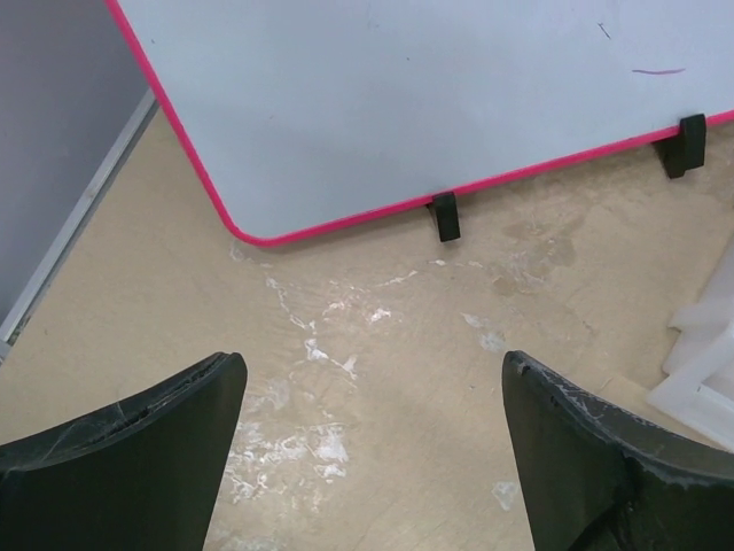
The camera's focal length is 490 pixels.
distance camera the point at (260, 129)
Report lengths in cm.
27.6 cm
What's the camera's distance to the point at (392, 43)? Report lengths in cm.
25.2 cm
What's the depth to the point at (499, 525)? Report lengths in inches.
11.4 in
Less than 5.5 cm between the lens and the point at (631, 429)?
no
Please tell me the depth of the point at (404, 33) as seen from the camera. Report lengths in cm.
24.9 cm
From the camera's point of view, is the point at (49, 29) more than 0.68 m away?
no
